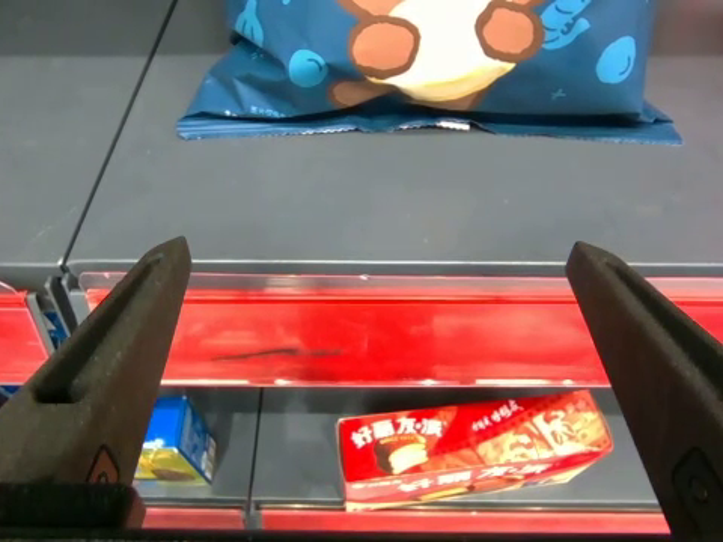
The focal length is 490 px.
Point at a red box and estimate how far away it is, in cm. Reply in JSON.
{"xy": [431, 453], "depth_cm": 42.9}
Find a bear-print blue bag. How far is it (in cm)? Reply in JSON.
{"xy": [508, 66], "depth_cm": 17.9}
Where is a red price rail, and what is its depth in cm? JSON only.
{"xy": [274, 330], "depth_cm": 17.7}
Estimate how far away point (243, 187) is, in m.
0.20
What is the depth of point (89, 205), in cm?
19.0
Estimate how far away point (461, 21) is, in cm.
16.9
